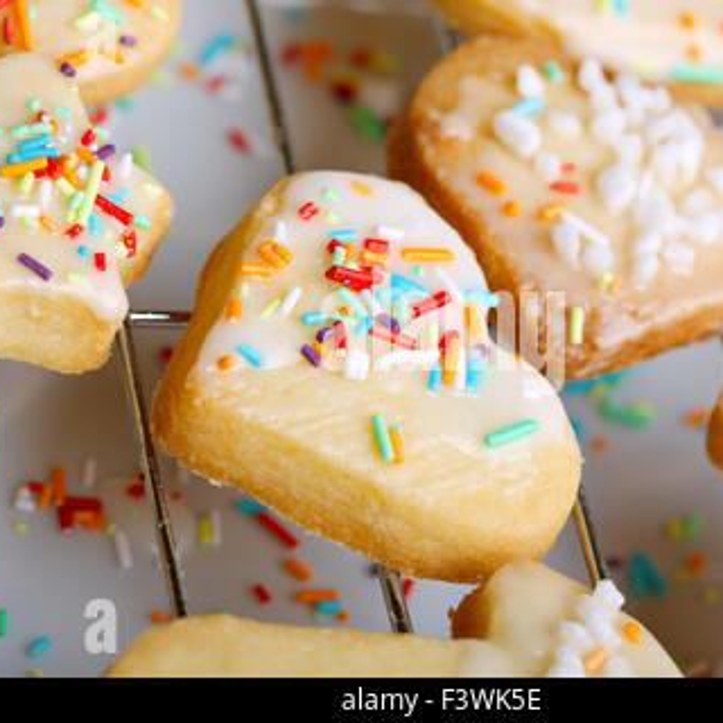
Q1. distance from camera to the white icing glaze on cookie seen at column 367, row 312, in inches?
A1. 10.7 inches

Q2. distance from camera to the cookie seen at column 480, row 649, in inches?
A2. 10.1 inches

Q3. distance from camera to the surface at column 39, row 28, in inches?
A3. 11.2 inches

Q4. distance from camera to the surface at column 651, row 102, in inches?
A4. 12.3 inches

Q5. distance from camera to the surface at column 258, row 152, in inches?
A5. 13.4 inches

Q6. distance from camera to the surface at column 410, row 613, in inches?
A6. 11.5 inches

